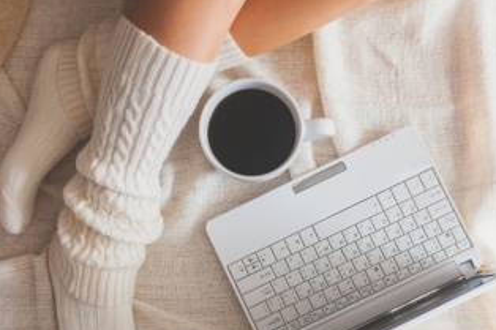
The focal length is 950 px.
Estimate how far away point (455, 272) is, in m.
0.957
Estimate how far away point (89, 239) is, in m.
0.910
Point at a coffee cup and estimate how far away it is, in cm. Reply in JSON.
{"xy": [256, 130], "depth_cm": 94.6}
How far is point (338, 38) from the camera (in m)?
0.993
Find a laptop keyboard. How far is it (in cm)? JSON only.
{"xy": [348, 258], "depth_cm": 96.0}
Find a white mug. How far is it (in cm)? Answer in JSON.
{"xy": [299, 122], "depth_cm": 93.6}
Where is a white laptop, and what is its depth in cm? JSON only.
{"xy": [349, 255], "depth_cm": 96.0}
